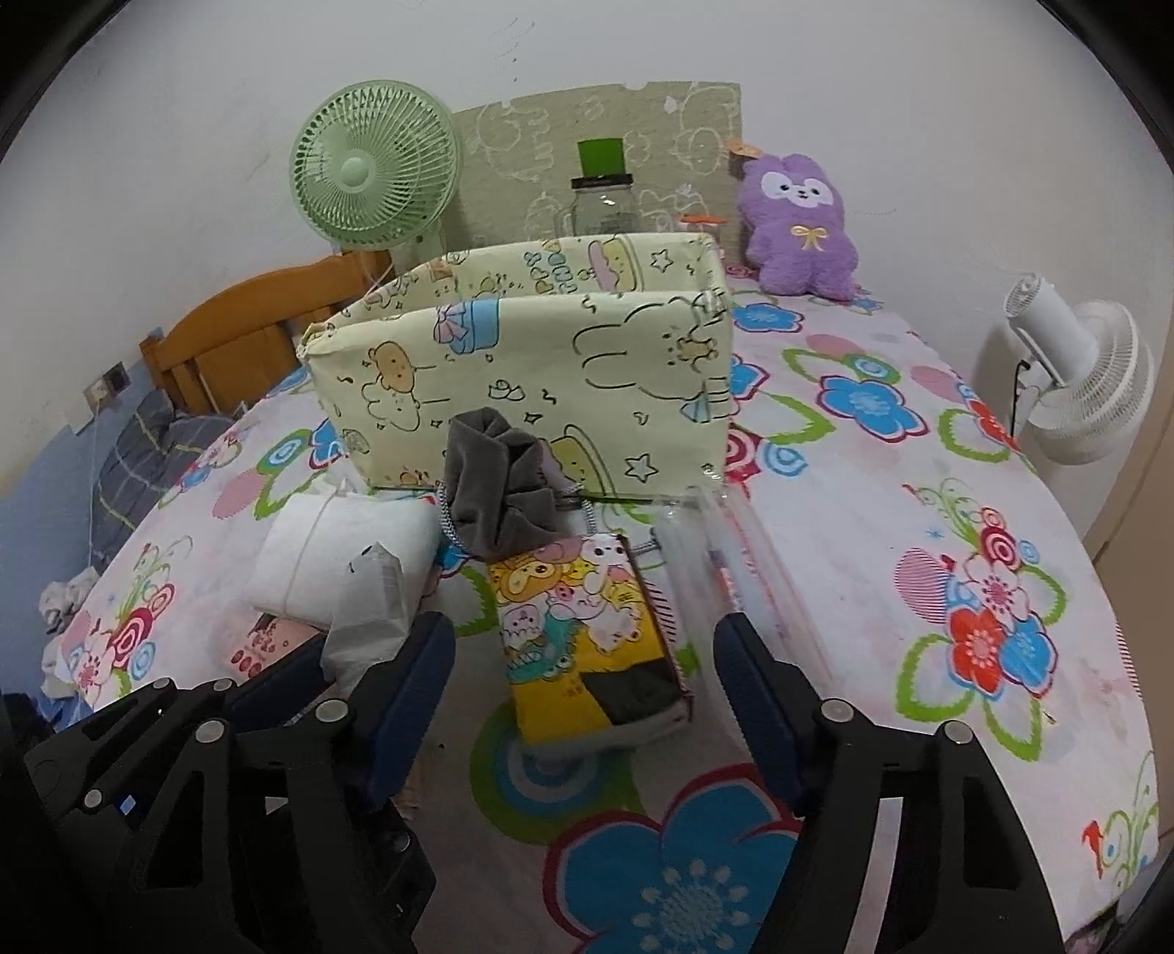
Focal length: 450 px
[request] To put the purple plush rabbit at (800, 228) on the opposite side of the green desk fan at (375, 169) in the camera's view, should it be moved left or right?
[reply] Left.
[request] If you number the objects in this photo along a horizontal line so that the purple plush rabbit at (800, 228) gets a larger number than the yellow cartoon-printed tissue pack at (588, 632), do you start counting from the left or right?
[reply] Left.
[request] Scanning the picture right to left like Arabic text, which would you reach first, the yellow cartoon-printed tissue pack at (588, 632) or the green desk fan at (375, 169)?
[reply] The yellow cartoon-printed tissue pack.
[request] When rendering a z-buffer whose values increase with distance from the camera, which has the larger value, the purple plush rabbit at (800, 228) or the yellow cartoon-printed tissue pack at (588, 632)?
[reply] The purple plush rabbit.
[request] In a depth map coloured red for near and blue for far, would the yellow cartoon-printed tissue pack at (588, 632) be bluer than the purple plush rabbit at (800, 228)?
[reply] No.
